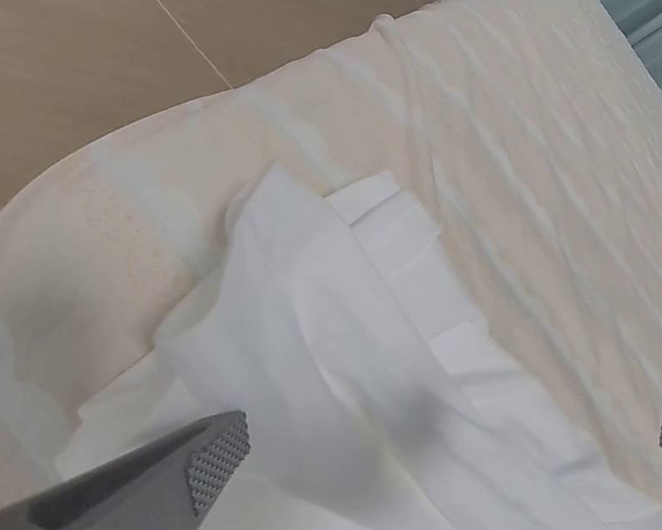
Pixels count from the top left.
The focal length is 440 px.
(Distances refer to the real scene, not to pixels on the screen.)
direct distance pixel [467, 383]–pixel [306, 184]: 0.11 meters.
pixel [306, 184] depth: 0.20 meters.
depth at pixel [613, 477]: 0.19 meters.
pixel [375, 58] depth (from camera): 0.28 meters.
Euclidean pixel [613, 477]–pixel [112, 122]: 0.69 meters.
